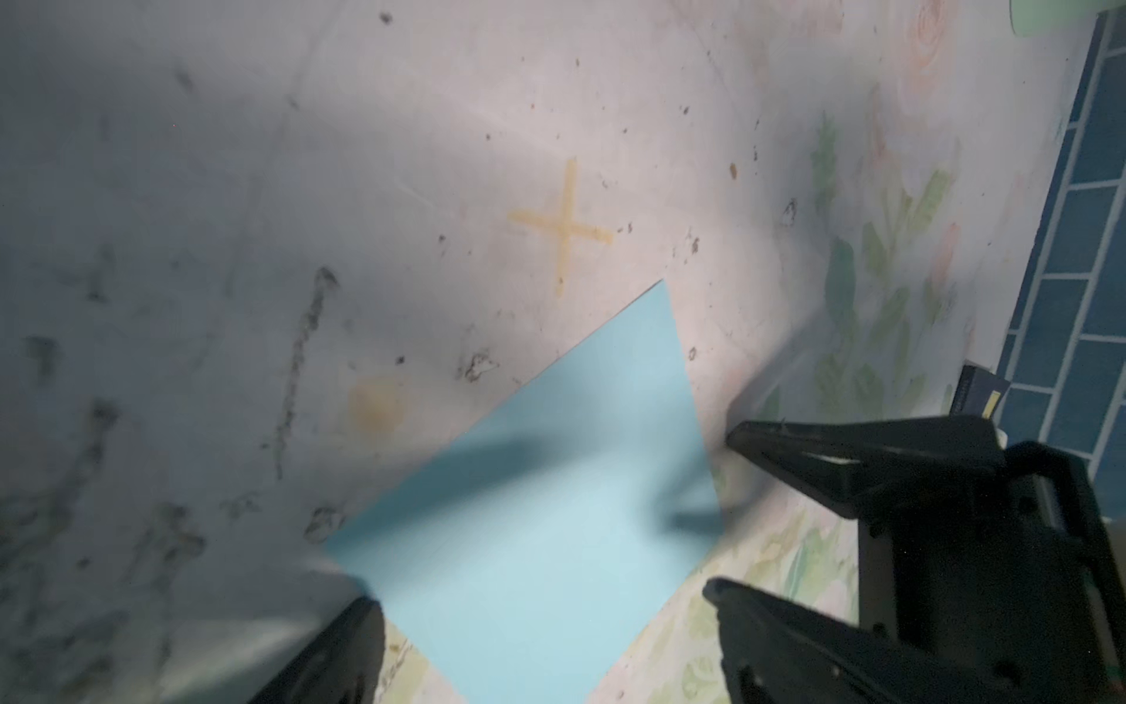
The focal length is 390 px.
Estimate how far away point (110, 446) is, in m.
0.064
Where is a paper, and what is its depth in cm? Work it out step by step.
Position in the image: (525, 553)
Edge pixels: (418, 647), (699, 430)
Apparent size = √((699 - 418)² + (647 - 430)²) = 355 px
Real size ≈ 11.6 cm
Distance = focal length × real size / apparent size = 390 × 11.6 / 355 = 12.7 cm
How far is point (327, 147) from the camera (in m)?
0.072
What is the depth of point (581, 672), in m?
0.146
